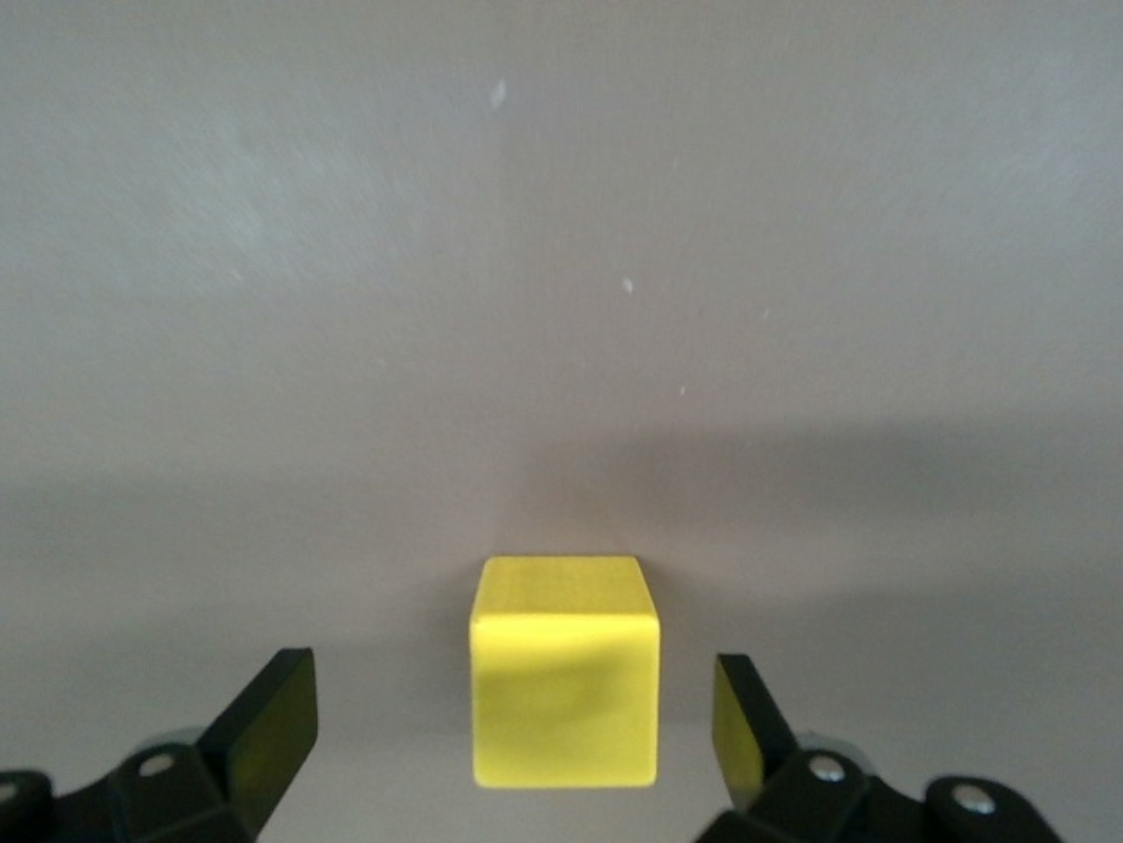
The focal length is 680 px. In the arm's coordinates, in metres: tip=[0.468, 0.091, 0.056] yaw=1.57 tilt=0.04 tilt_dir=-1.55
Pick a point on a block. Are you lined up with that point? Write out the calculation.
Block: pixel (564, 624)
Going straight down, the gripper lands at: (526, 648)
Offset right in the image ≈ 0.010 m
Offset up in the image ≈ 0.005 m
Image right, in the arm's axes = (cos(yaw), sin(yaw)) = (cos(1.57), sin(1.57)) = (0.001, 1.000)
Image up, in the arm's axes = (-sin(yaw), cos(yaw)) = (-1.000, 0.001)
Move = offset right × image right + offset up × image up = 0.010 × (0.001, 1.000) + 0.005 × (-1.000, 0.001) = (-0.005, 0.010) m
Target = tip + move = (0.468, 0.091) + (-0.005, 0.010) = (0.463, 0.101) m
Distance to move = √((-0.005)² + 0.010²) = 0.011 m
Lined up (within 0.02 m)? 0.011 < 0.02, so yes
